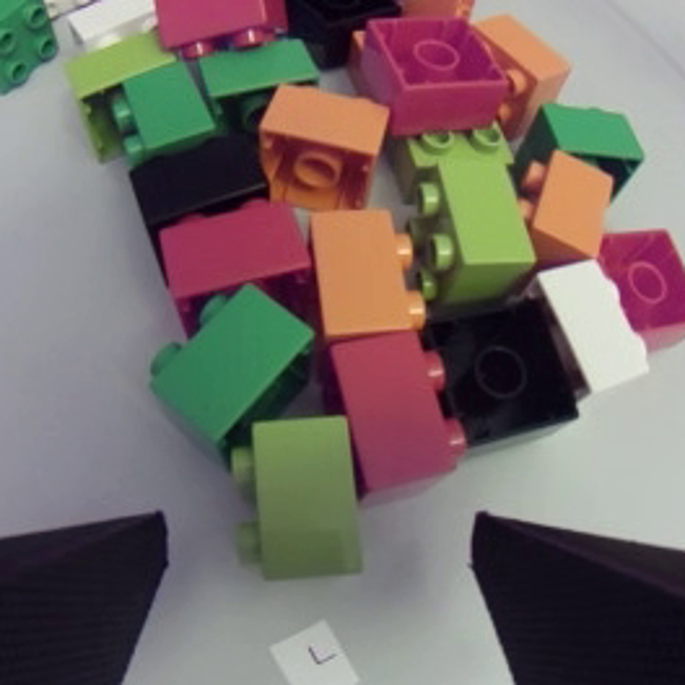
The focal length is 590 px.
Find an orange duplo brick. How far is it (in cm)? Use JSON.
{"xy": [325, 128], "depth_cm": 14.3}
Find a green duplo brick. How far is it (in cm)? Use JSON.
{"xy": [6, 40], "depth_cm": 16.5}
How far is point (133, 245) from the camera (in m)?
0.164
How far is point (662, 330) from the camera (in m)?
0.142
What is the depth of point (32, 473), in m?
0.139
